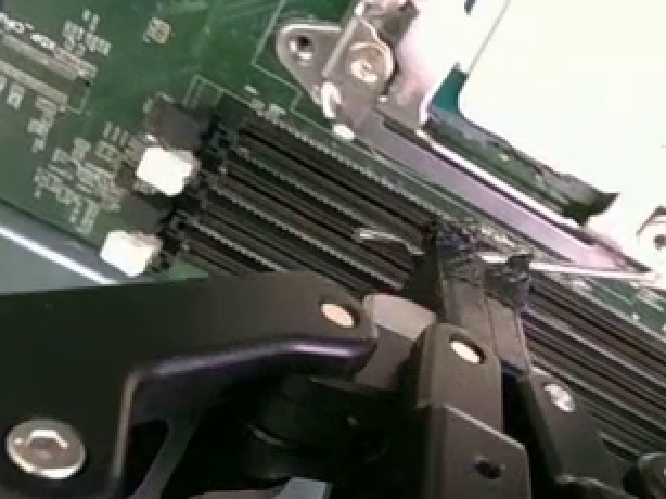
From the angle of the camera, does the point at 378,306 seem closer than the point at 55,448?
No

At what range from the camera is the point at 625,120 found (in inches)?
6.44

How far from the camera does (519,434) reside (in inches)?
4.43

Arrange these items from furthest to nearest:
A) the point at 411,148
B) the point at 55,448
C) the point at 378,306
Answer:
1. the point at 411,148
2. the point at 378,306
3. the point at 55,448

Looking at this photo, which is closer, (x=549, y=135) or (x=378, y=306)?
(x=378, y=306)

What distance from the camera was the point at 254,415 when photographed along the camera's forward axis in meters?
0.106

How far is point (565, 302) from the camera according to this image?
0.189 m

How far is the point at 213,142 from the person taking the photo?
0.168m

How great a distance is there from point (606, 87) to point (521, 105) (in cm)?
1.6

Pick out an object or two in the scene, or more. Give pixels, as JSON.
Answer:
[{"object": "thin wire lever", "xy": [591, 272]}]

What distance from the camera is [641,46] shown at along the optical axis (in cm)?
15.7

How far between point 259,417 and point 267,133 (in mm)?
84

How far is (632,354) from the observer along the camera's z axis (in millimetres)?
194

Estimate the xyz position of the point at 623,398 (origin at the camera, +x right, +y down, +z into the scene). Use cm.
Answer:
(6.9, 3.5, 19.9)

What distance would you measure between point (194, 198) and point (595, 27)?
0.278ft

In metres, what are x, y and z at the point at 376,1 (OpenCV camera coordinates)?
(0.008, -0.045, 0.162)

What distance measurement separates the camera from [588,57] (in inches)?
6.26
